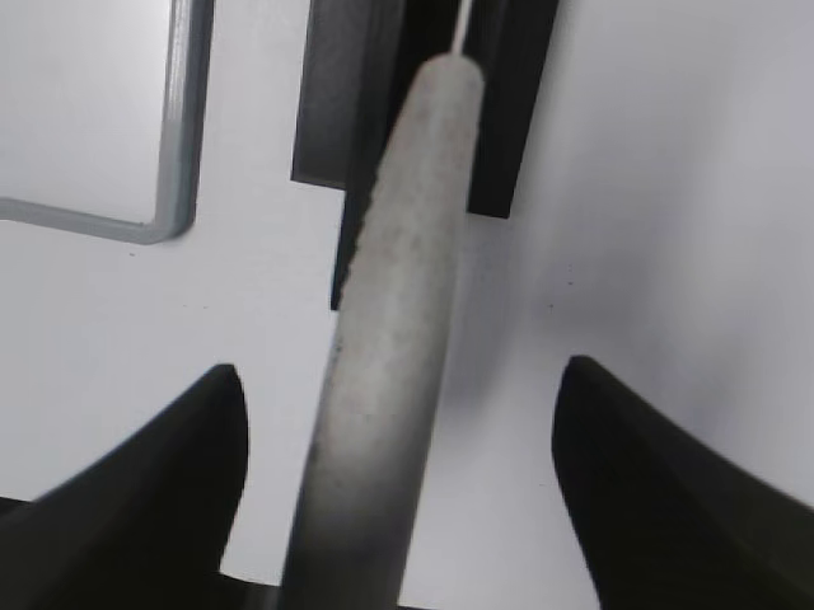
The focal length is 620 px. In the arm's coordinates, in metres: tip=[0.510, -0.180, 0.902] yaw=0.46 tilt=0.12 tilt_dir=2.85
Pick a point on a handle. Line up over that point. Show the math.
Handle: pixel (407, 254)
Going straight down, the gripper lands at: (403, 412)
Gap right in the image ≈ 0.002 m
Gap up in the image ≈ 0.039 m
Image right, in the arm's axes = (cos(yaw), sin(yaw)) = (cos(0.46), sin(0.46)) = (0.896, 0.444)
Image up, in the arm's axes = (-sin(yaw), cos(yaw)) = (-0.444, 0.896)
Move = gap right * image right + gap up * image up = 0.002 * (0.896, 0.444) + 0.039 * (-0.444, 0.896) = (-0.016, 0.036) m
New position = tip + move = (0.510, -0.180) + (-0.016, 0.036) = (0.494, -0.144) m
Distance to move = sqrt((-0.016)^2 + 0.036^2) = 0.039 m
Lined up to begin with (within 0.02 m)? 0.039 >= 0.02, so no
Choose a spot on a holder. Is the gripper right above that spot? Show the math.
Holder: pixel (344, 88)
Going straight down, the gripper lands at: (403, 412)
Gap right in the image ≈ -0.027 m
Gap up in the image ≈ 0.055 m
Image right, in the arm's axes = (cos(yaw), sin(yaw)) = (cos(0.46), sin(0.46)) = (0.896, 0.444)
Image up, in the arm's axes = (-sin(yaw), cos(yaw)) = (-0.444, 0.896)
Move = gap right * image right + gap up * image up = -0.027 * (0.896, 0.444) + 0.055 * (-0.444, 0.896) = (-0.049, 0.037) m
New position = tip + move = (0.510, -0.180) + (-0.049, 0.037) = (0.461, -0.143) m
Distance to move = sqrt((-0.049)^2 + 0.037^2) = 0.061 m
Lined up (within 0.02 m)? 0.061 >= 0.02, so no
